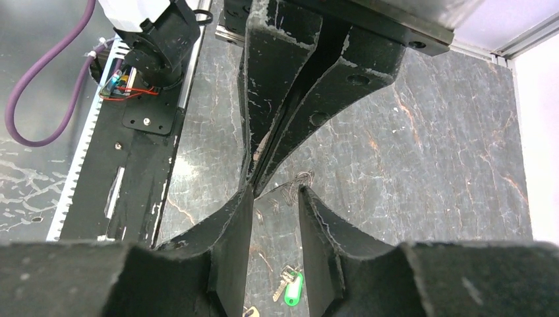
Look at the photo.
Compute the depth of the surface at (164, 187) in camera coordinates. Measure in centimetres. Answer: ~41.4 centimetres.
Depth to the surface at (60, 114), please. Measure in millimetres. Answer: ~401 millimetres.
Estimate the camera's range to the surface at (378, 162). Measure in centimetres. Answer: ~51.8 centimetres.
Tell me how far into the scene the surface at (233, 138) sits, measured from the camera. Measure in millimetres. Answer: ~459 millimetres.
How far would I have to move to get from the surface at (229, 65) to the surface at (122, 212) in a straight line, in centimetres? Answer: ~28.5 centimetres.
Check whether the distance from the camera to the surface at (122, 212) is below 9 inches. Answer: No.
